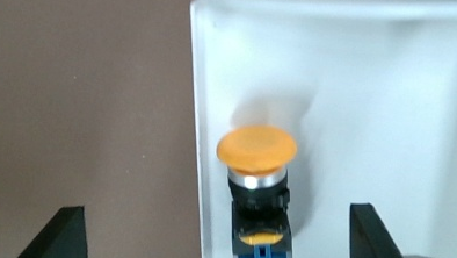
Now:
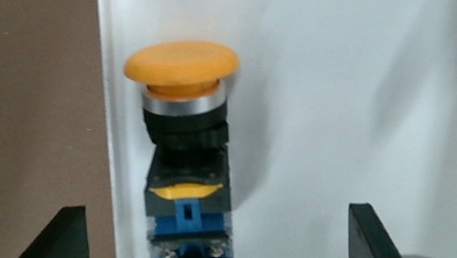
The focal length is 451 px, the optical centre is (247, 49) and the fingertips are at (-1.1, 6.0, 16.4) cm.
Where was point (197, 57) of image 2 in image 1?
[268, 146]
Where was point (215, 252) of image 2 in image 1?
out of view
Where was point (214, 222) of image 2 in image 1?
out of view
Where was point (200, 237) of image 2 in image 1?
out of view
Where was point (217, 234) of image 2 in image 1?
out of view
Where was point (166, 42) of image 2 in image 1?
[243, 127]
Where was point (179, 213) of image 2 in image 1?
[256, 252]
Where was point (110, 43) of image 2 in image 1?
[203, 128]
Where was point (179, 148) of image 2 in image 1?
[256, 208]
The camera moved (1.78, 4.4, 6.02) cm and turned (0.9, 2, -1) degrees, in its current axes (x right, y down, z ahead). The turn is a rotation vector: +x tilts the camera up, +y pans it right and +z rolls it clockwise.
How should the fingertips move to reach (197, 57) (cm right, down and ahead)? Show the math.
In image 1: (268, 146)
Lens distortion: small
Without the rotation = (268, 146) rotated by (-0.9, -2, 1) degrees = (251, 154)
Parallax in y = 154 - 57 = 97 px
Pixels from centre = 154 - 49 = 105 px
Depth = (focal length · move down - pixels from centre · move ahead) / parallax = (451 · 4.4 - 105 · 6.02) / 97 = (1984.4 - 632.1) / 97 = 1352.3 / 97 = 13.9 cm
Right of the camera = (x - centre x) · depth / focal length = (197 - 247) · 13.9 / 451 = -1.5 cm
Down from the camera = (y - centre y) · depth / focal length = (57 - 49) · 13.9 / 451 = 0.2 cm
Offset = (right, down, depth) - fingertips = (-1.5, 0.2, 13.9) - (-1.1, 6.0, 16.4) = (-0.4, -5.8, -2.5) cm
Between the fingers? no
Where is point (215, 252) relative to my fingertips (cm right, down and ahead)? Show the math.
In image 1: out of view, so can't triangulate
Estimated depth ≈ 15.1 cm
Right of the camera = (x - centre x) · depth / focal length = (215 - 247) · 15.1 / 451 = -1.1 cm
Down from the camera = (y - centre y) · depth / focal length = (252 - 49) · 15.1 / 451 = 6.8 cm
Offset = (right, down, depth) - fingertips = (-1.1, 6.8, 15.1) - (-1.1, 6.0, 16.4) = (0.0, 0.8, -1.3) cm
Between the fingers? yes
